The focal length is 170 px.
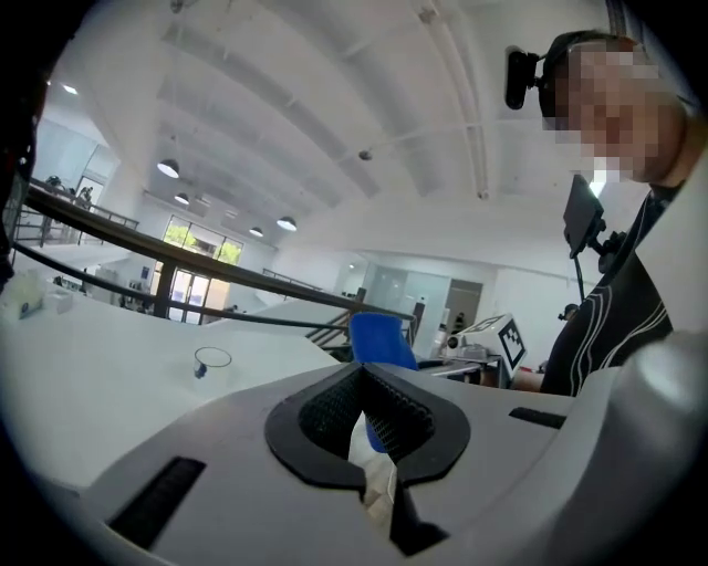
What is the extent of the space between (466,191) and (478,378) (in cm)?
391.2

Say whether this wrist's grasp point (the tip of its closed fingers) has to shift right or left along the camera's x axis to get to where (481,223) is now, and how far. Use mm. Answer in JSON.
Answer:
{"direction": "right", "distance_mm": 2210}

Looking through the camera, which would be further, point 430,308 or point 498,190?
point 430,308

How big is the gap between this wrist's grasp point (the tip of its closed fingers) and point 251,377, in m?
0.508

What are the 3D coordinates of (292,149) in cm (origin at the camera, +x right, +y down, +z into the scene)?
(-153.4, -303.1, 308.2)

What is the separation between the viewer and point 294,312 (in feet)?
8.778

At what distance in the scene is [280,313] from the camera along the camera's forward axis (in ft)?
8.061

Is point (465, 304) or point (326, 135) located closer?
point (326, 135)

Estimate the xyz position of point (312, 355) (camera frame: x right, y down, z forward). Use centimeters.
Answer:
(-22.5, 34.6, 74.3)

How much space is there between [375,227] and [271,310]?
9.782ft

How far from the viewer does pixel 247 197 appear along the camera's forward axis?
5019 mm

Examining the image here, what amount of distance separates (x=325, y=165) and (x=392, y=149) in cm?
167.8

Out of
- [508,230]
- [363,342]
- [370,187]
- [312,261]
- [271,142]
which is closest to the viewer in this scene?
[363,342]

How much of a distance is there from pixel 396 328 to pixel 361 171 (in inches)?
171.82

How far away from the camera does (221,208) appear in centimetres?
482.2

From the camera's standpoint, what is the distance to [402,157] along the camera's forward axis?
101.18 inches

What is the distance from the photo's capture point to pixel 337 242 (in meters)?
4.685

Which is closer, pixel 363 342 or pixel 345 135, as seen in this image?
pixel 363 342

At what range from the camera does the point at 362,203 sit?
445.9 cm

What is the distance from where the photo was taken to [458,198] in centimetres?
293.2

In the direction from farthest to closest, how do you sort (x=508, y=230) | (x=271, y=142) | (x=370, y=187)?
(x=370, y=187)
(x=271, y=142)
(x=508, y=230)

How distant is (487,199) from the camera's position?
2568mm

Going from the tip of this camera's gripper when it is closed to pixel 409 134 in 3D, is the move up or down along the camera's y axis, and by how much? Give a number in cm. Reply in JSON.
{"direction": "up", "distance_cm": 244.1}

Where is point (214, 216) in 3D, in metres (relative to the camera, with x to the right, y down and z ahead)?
(-5.412, -2.473, 4.829)

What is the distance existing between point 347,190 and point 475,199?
3.163 m

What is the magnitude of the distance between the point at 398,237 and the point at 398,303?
253.5 cm

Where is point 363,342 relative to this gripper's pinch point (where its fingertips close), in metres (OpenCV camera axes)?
(-0.005, 0.007, 0.054)
